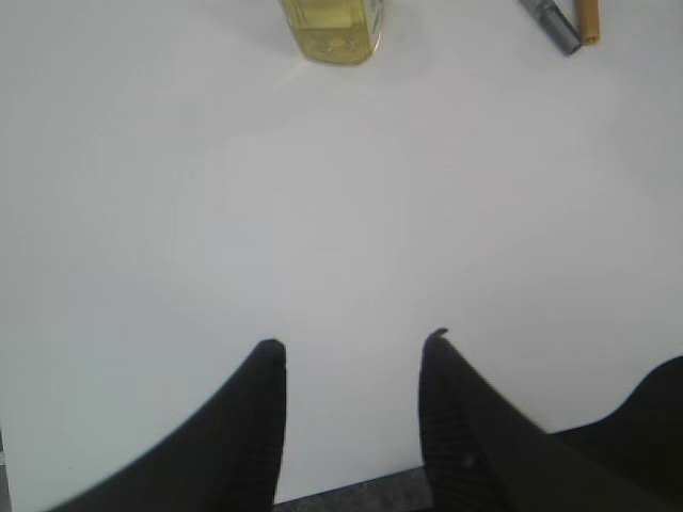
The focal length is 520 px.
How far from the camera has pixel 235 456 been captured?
7.4cm

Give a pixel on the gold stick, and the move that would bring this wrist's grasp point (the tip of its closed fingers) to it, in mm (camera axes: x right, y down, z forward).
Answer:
[586,16], offset (165, -184, 243)

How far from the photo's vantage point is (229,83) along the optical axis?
0.399m

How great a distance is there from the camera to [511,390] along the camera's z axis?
0.338m

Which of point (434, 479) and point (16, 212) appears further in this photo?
point (16, 212)

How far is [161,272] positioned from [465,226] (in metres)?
0.219

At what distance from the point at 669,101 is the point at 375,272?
227mm

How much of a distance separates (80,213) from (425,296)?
0.862 feet

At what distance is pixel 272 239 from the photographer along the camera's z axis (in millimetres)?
375

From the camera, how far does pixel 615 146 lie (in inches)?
13.94

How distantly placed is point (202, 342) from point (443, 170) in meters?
0.208

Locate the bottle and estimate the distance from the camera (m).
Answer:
(330,27), 0.353 m

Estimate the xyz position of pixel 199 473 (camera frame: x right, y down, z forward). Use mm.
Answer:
(-19, 31, 69)

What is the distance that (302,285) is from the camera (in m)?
0.367

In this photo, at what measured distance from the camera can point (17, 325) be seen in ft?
1.282

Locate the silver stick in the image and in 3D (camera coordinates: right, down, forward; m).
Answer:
(549,20), at (0.143, -0.150, 0.367)

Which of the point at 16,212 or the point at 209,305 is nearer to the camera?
the point at 209,305

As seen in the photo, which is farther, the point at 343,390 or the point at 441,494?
the point at 343,390

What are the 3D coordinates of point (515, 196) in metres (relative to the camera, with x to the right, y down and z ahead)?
(0.118, -0.028, 0.357)

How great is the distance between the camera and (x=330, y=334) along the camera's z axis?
1.178ft
